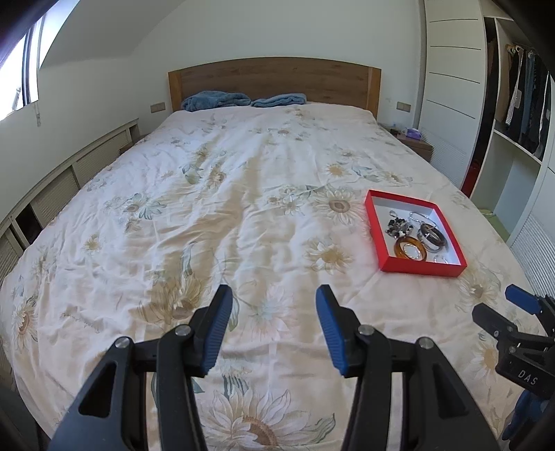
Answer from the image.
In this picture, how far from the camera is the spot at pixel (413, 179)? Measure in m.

0.602

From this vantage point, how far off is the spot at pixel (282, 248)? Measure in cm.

38.7

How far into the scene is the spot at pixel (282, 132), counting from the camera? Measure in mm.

936

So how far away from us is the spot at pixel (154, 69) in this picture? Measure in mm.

1287

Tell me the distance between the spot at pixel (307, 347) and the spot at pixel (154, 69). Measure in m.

2.277

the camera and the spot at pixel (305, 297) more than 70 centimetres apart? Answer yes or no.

No.

